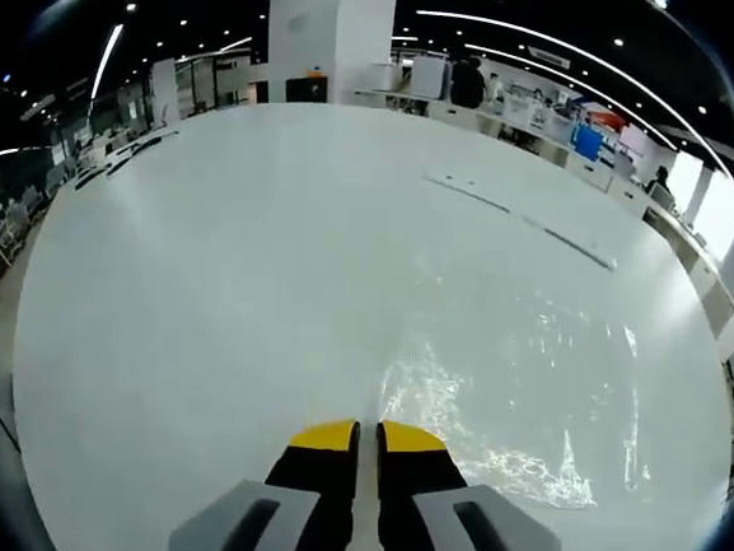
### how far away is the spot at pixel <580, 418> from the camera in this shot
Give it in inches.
4.7 inches

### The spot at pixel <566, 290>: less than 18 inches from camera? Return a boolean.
true

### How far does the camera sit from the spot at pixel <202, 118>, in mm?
956 millimeters

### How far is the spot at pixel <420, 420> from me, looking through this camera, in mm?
126 millimeters

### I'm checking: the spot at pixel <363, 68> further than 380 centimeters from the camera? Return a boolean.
false

